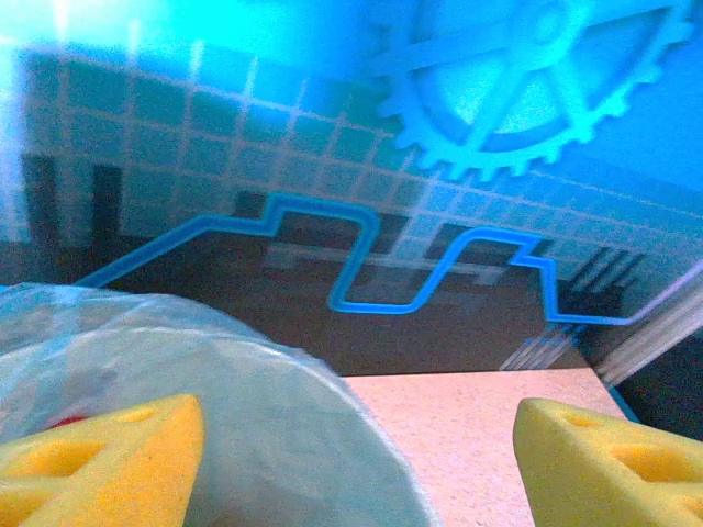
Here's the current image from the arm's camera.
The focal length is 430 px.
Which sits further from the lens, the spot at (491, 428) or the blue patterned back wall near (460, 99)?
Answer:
the spot at (491, 428)
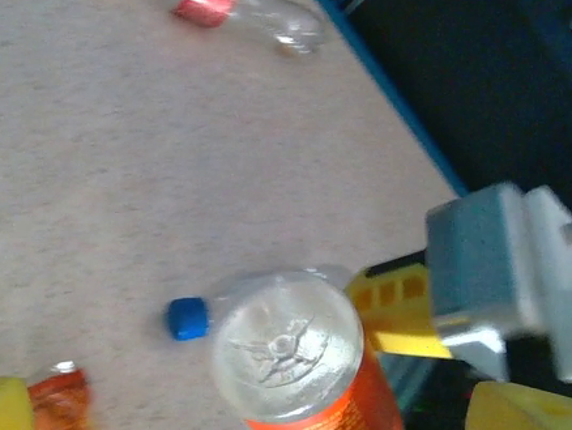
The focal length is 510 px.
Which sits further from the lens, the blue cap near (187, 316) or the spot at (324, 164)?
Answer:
the spot at (324, 164)
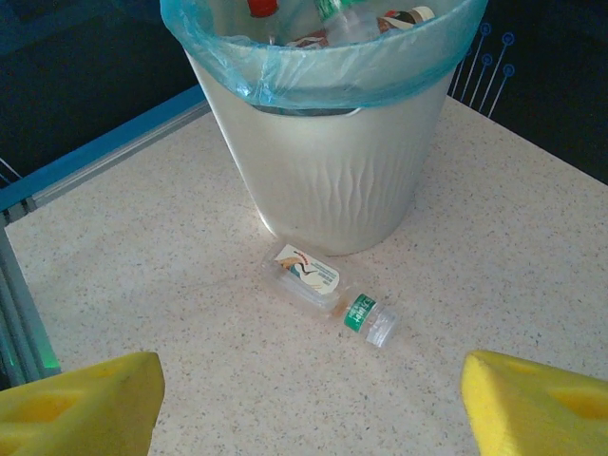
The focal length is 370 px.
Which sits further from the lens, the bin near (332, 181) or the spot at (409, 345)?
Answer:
the spot at (409, 345)
